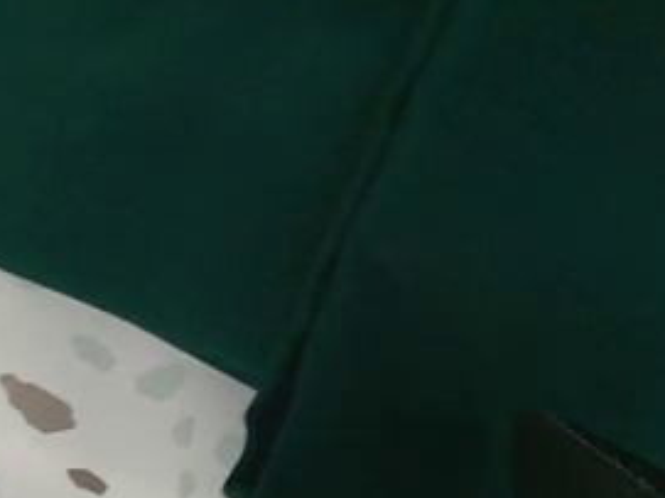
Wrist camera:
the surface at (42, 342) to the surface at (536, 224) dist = 11.7 cm
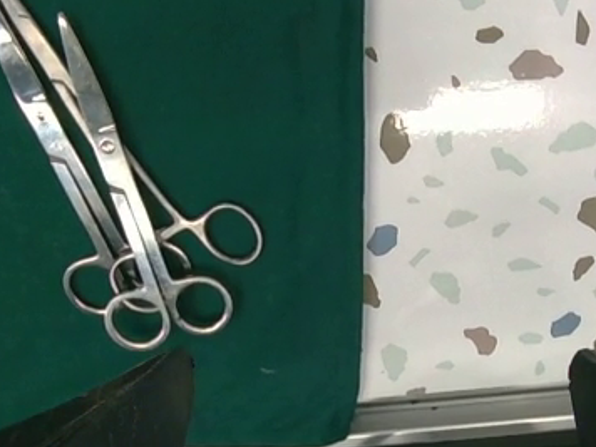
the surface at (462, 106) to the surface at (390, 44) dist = 3.8 cm
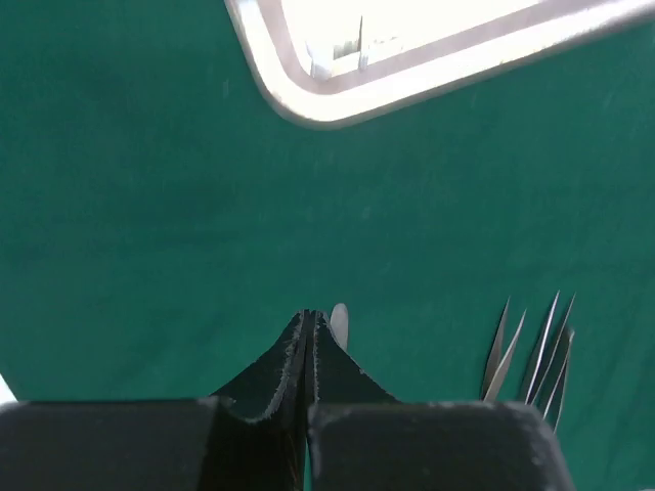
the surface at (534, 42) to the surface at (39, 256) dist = 28.2 cm
